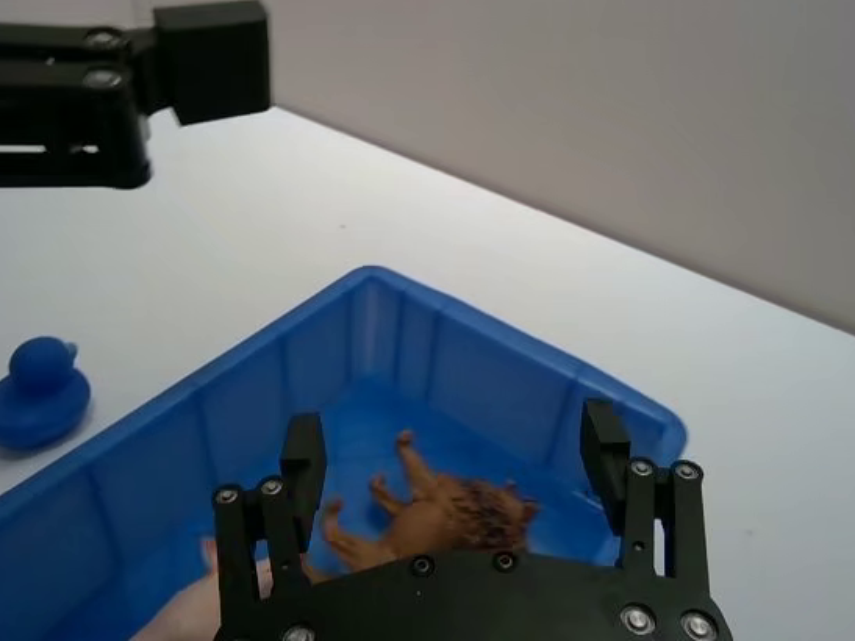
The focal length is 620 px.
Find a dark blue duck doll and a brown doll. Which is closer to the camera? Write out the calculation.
Dark blue duck doll: at (32, 394), depth ≈ 29.6 cm
Brown doll: at (441, 513), depth ≈ 25.7 cm
Comparison: 25.7 < 29.6
Closer to the camera: brown doll
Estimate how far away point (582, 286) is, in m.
0.459
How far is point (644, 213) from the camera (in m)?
0.502
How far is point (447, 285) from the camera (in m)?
0.444
